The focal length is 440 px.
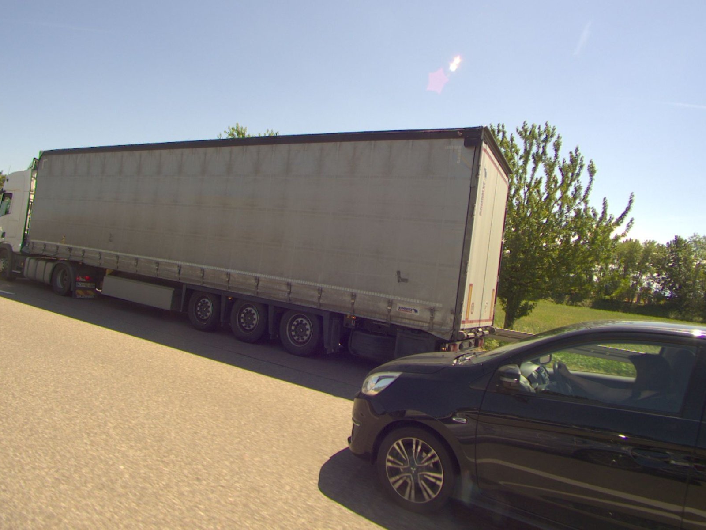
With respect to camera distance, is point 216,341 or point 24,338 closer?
point 24,338

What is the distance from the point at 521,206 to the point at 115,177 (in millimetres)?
9956

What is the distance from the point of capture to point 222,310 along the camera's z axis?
910 centimetres

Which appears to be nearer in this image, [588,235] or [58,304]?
[58,304]

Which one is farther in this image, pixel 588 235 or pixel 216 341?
pixel 588 235

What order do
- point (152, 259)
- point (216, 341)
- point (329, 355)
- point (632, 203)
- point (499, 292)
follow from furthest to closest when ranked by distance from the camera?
point (632, 203) → point (152, 259) → point (216, 341) → point (329, 355) → point (499, 292)

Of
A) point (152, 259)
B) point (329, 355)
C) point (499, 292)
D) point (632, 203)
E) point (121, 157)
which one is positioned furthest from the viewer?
point (632, 203)

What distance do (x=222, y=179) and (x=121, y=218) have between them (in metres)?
3.57

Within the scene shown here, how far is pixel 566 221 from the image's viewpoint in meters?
17.1

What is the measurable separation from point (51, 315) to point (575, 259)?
1630 cm

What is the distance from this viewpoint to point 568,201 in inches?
668

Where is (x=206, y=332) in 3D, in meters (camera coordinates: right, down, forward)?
(-3.21, 1.42, 9.38)

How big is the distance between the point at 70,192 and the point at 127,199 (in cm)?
277

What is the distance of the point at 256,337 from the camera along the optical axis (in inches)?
379

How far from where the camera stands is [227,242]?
9.11m

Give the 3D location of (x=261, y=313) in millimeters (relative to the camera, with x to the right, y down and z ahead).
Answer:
(-1861, 947, 8711)

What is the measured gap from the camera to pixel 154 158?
10464 mm

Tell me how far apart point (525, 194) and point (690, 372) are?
449 cm

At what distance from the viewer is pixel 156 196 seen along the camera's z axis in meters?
10.3

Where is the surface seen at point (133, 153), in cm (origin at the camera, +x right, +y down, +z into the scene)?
(-557, -271, 1088)

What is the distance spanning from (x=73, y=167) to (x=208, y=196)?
226 inches

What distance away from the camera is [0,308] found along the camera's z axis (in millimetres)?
8811

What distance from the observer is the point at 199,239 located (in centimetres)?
948
